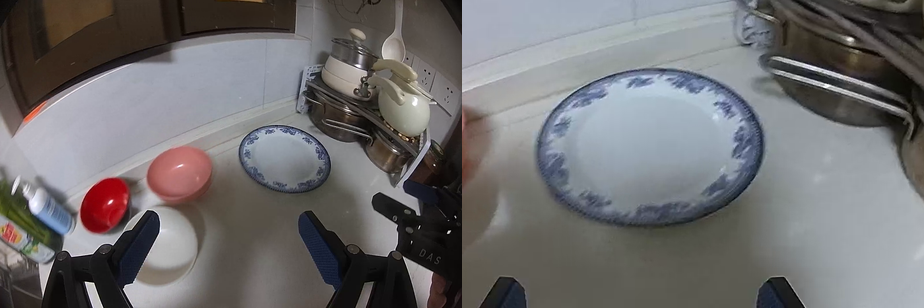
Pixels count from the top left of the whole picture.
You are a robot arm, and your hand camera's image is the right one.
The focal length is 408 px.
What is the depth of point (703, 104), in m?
0.420
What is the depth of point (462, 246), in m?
0.325
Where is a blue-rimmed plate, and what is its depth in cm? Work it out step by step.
Location: (650, 147)
Endpoints: (536, 147), (764, 147)
Size in the image = 764 - 536 = 228 px
Physical size ~ 21.5 cm
Distance = focal length * physical size / size in the image = 408 * 21.5 / 228 = 38.5 cm
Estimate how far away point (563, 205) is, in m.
0.350
